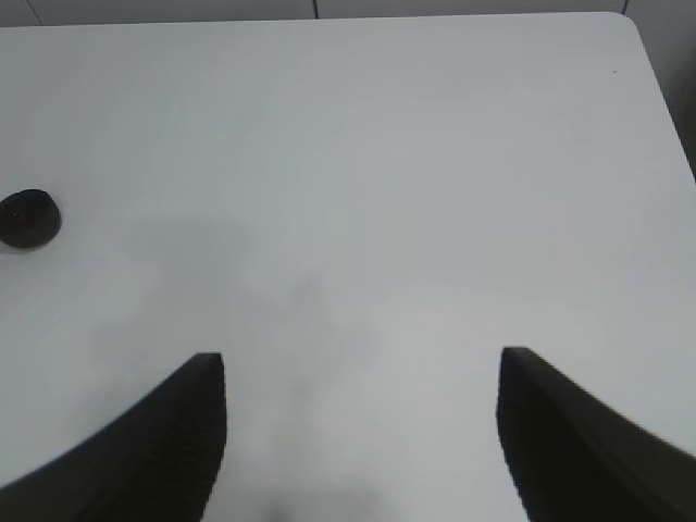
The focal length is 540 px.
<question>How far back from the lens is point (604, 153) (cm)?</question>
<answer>47.5 cm.</answer>
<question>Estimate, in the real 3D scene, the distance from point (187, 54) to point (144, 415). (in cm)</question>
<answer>55.5 cm</answer>
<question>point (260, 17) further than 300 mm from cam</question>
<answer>Yep</answer>
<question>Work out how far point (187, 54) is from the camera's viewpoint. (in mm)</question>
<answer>Approximately 576 mm.</answer>
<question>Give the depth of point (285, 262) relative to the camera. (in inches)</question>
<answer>Point (285, 262) sits about 16.5 in away.</answer>
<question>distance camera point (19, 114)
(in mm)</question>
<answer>Maybe 524 mm.</answer>
